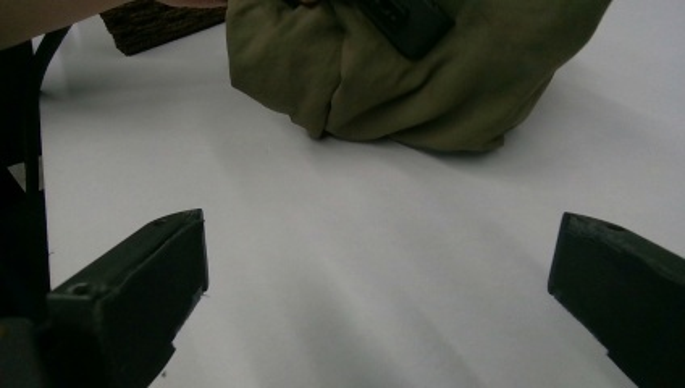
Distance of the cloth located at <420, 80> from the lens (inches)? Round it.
7
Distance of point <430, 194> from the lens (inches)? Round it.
7
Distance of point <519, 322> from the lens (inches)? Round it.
5
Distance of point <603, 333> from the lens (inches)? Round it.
3
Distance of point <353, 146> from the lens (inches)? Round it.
8
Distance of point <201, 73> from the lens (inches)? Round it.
12
